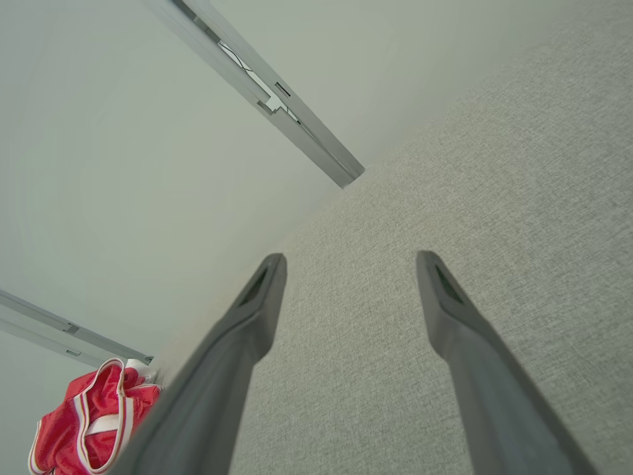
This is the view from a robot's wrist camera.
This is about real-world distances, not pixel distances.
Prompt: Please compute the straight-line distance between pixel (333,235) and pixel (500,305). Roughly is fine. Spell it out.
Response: nine inches

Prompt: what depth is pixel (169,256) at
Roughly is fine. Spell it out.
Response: thirty-six inches

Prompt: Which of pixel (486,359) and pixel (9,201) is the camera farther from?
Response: pixel (9,201)

